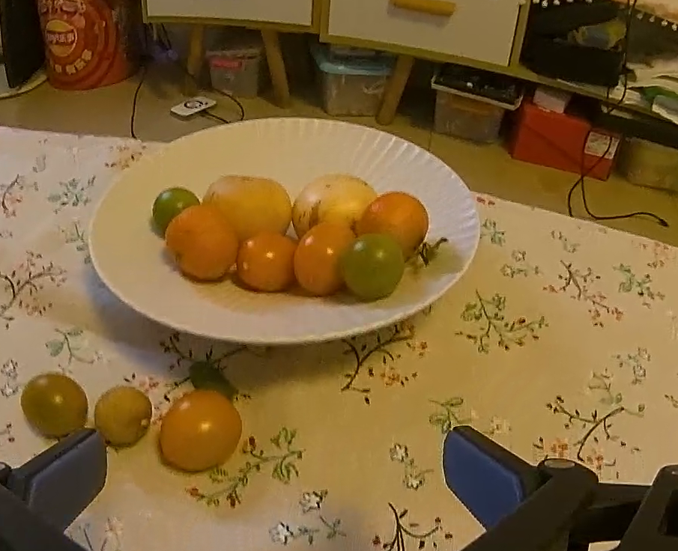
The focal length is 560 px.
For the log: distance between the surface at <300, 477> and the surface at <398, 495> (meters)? 0.041 meters.
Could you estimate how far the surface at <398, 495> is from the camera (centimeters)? 21.7 centimeters.
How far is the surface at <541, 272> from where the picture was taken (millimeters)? 339 millimeters.
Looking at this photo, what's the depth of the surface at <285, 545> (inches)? 7.7 inches.
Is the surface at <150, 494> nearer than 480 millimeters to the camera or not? Yes.
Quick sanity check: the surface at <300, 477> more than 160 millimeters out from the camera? Yes.
